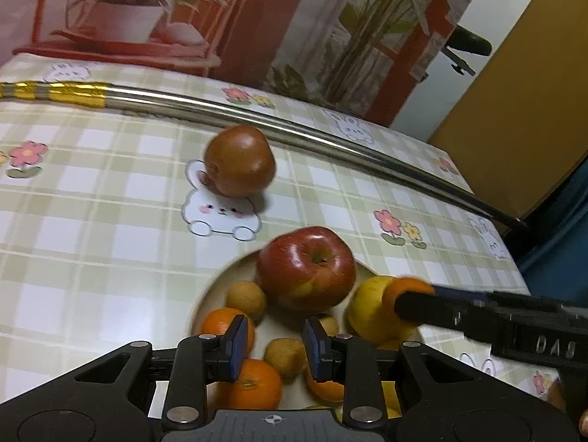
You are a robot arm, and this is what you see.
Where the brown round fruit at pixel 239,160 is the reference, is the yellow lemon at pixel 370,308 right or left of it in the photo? Right.
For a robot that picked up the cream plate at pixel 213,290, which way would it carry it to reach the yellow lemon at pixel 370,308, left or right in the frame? Right.
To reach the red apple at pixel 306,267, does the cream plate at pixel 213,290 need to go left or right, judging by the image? Right.
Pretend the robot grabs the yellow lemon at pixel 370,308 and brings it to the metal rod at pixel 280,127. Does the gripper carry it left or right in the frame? Left.
